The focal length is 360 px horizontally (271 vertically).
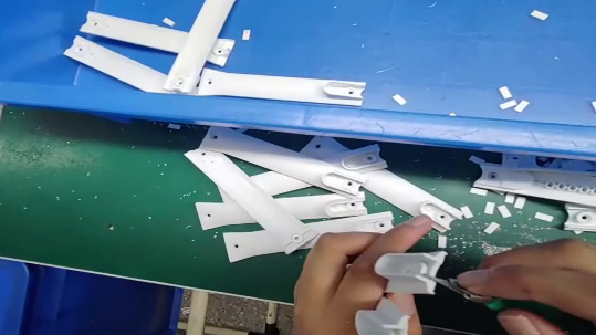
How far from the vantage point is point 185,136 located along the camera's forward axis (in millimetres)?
257

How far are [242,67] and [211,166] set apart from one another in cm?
9.0

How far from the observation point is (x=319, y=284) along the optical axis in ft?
0.508

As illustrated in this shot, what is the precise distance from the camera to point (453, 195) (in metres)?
0.216

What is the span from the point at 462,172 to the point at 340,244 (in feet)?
0.356

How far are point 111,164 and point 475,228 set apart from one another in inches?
9.99

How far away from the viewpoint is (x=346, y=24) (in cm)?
23.6

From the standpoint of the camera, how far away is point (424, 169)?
22.1 centimetres

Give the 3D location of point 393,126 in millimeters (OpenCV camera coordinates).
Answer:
(40, -22, 153)

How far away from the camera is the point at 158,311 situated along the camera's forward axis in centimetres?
53.7

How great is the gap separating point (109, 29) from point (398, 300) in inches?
11.21

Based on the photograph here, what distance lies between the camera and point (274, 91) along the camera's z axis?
0.230 meters

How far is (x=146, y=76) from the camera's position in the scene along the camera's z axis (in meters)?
0.246

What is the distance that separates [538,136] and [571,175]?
0.255ft

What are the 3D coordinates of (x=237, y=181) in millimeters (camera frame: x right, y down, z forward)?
(-39, 13, 233)

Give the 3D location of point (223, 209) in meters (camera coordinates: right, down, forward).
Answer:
(-0.049, 0.036, 0.235)

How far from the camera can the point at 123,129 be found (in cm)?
26.8
